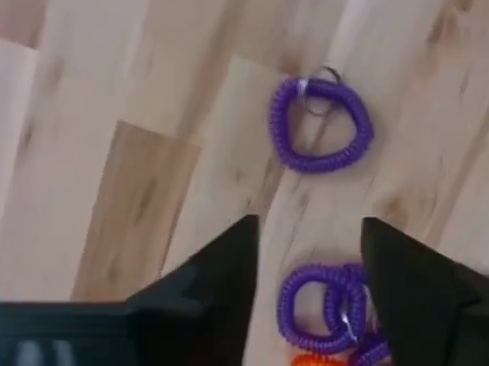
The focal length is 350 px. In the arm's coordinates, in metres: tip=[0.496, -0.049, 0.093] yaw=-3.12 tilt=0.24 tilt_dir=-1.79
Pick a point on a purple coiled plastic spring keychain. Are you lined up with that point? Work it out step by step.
Purple coiled plastic spring keychain: pixel (343, 279)
Going straight down, the gripper lands at: (296, 194)
Gap right in the image ~ 0.024 m
Gap up in the image ~ -0.045 m
Image right, in the arm's axes = (cos(yaw), sin(yaw)) = (cos(-3.12), sin(-3.12)) = (-1.000, -0.022)
Image up, in the arm's axes = (-sin(yaw), cos(yaw)) = (0.022, -1.000)
Move = gap right * image right + gap up * image up = 0.024 * (-1.000, -0.022) + (-0.045) * (0.022, -1.000) = (-0.025, 0.044) m
Target = tip + move = (0.496, -0.049) + (-0.025, 0.044) = (0.471, -0.005) m
Length of the move = sqrt((-0.025)**2 + 0.044**2) = 0.051 m
Lined up (within 0.02 m)? 0.051 >= 0.02, so no
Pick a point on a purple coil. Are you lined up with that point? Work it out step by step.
Purple coil: pixel (327, 163)
Going straight down, the gripper lands at: (296, 194)
Gap right in the image ~ 0.015 m
Gap up in the image ~ 0.016 m
Image right, in the arm's axes = (cos(yaw), sin(yaw)) = (cos(-3.12), sin(-3.12)) = (-1.000, -0.022)
Image up, in the arm's axes = (-sin(yaw), cos(yaw)) = (0.022, -1.000)
Move = gap right * image right + gap up * image up = 0.015 * (-1.000, -0.022) + 0.016 * (0.022, -1.000) = (-0.015, -0.016) m
Target = tip + move = (0.496, -0.049) + (-0.015, -0.016) = (0.481, -0.065) m
Length of the move = sqrt((-0.015)**2 + (-0.016)**2) = 0.022 m
Lined up (within 0.02 m)? 0.022 >= 0.02, so no
